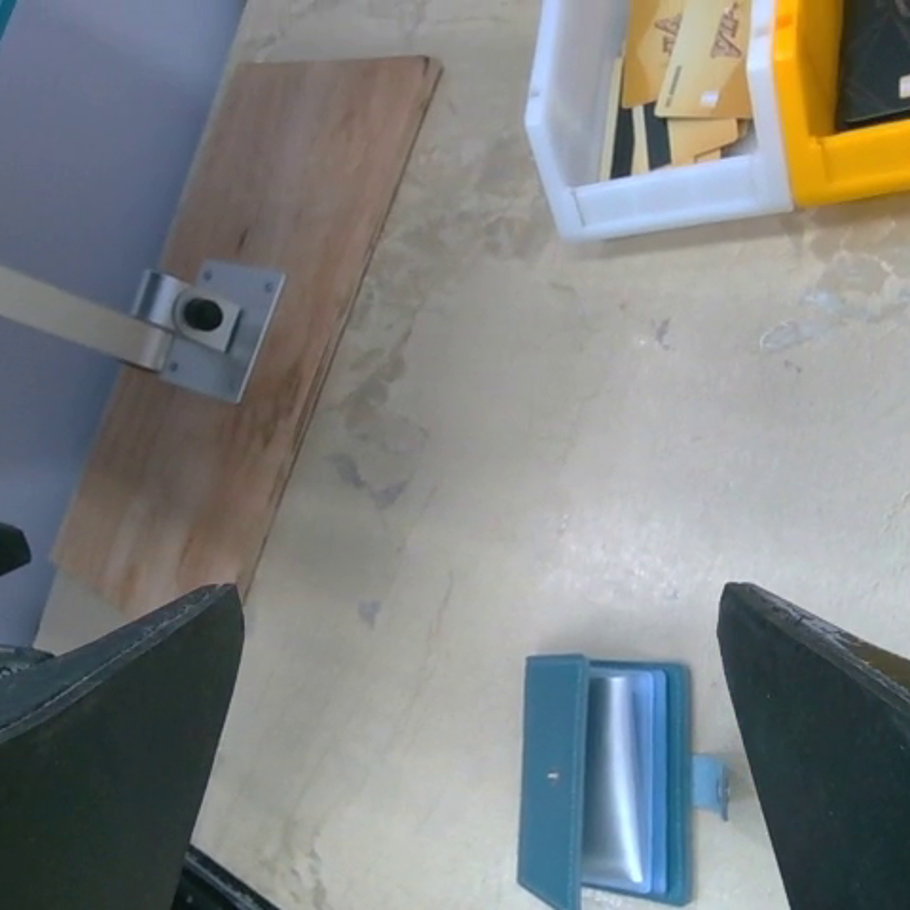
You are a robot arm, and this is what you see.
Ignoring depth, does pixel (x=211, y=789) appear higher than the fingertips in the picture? No.
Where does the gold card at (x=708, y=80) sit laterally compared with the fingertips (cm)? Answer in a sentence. The left-right offset of the gold card at (x=708, y=80) with respect to the end effector is 11.8 cm right.
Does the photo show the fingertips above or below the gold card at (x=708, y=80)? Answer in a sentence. The fingertips appear below the gold card at (x=708, y=80) in the photo.
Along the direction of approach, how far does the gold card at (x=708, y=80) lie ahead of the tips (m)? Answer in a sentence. To be level with the gold card at (x=708, y=80), the gripper must still advance 0.352 m.
